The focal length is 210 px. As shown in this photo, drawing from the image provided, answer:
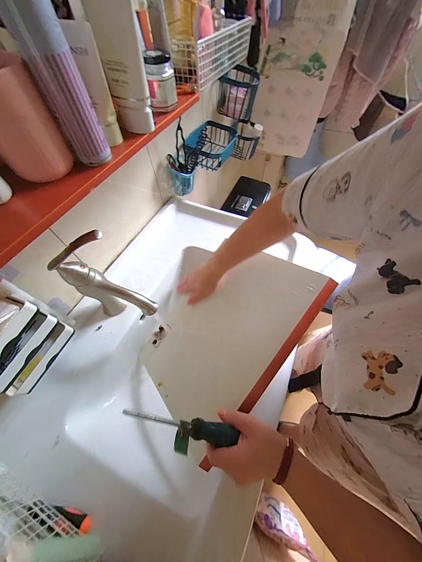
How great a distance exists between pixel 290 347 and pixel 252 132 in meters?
0.90

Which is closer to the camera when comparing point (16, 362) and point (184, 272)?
point (16, 362)

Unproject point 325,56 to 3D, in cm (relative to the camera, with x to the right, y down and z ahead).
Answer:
(40.2, -79.0, 72.3)

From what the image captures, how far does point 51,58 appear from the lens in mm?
199

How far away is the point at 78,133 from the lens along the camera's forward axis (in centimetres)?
25.2

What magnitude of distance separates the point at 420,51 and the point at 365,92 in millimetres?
292

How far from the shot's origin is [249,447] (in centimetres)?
27.8

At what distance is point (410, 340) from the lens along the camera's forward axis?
183 mm

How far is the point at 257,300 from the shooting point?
0.41 meters

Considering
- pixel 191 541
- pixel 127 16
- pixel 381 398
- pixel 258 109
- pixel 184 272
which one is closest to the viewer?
pixel 381 398

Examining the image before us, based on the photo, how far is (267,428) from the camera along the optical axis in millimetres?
303

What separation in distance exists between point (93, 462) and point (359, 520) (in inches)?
15.49

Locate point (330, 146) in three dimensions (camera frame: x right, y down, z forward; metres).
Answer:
(0.788, -0.890, 1.360)

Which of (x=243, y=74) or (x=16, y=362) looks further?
(x=243, y=74)

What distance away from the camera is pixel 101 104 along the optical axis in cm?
27.3

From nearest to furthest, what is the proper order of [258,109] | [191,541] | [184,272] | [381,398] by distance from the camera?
[381,398]
[191,541]
[184,272]
[258,109]

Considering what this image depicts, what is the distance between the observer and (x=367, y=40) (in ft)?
2.38

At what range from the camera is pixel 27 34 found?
0.601ft

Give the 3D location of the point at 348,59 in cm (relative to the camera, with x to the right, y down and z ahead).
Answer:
(54.0, -86.9, 80.8)

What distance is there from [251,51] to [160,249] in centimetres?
84.2

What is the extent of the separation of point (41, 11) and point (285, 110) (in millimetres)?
1028

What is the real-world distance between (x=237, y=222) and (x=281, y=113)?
71.5 cm

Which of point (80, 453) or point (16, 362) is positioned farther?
point (80, 453)
